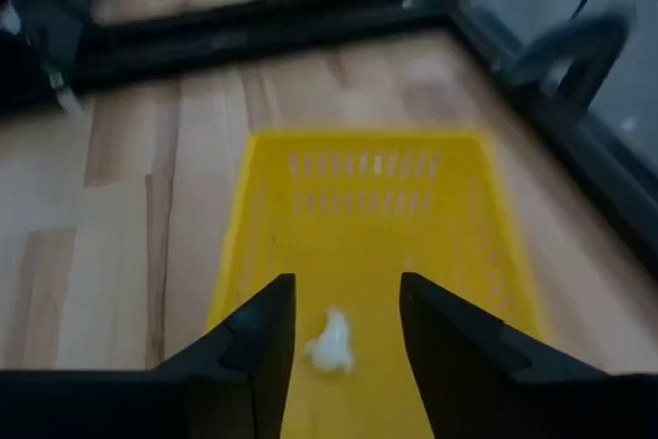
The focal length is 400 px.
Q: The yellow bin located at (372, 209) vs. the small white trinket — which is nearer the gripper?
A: the small white trinket
